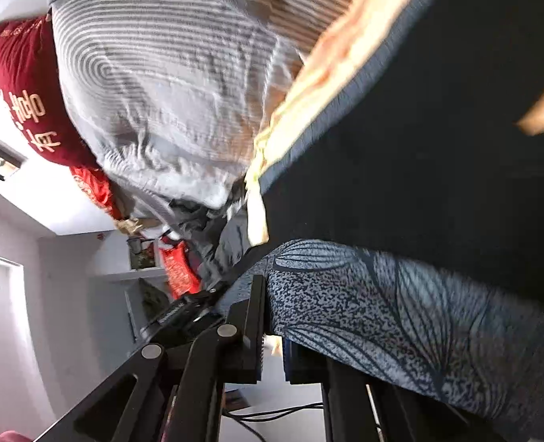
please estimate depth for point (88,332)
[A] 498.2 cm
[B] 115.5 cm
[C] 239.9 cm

C

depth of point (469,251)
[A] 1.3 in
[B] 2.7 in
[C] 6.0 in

C

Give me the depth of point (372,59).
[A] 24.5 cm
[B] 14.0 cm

A

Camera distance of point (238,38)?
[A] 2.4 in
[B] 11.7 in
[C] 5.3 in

B

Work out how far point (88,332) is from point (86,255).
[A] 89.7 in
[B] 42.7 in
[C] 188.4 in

B

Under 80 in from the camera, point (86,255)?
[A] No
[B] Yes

A

